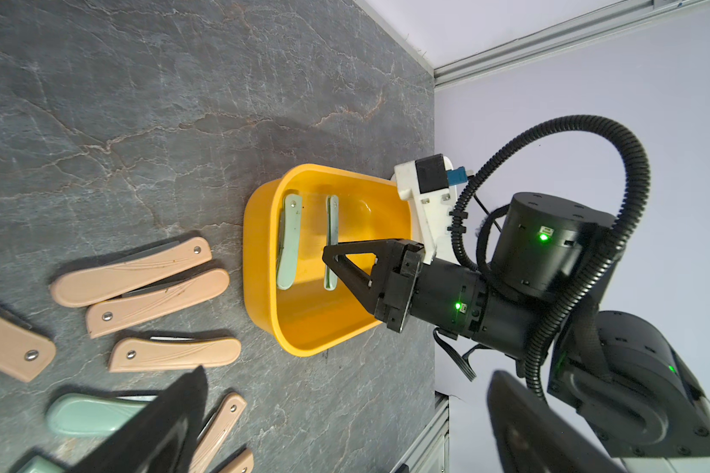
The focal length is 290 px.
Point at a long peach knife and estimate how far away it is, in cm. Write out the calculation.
Position in the image: (84, 287)
Endpoints: (126, 257), (135, 288)
Size in the image = √((135 - 126)² + (288 - 257)²) = 32 px
Physical size ≈ 2.2 cm
Depth = focal length × physical size / size in the image = 290 × 2.2 / 32 = 19.9 cm
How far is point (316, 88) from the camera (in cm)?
36.3
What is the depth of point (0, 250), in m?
0.167
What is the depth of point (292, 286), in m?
0.329
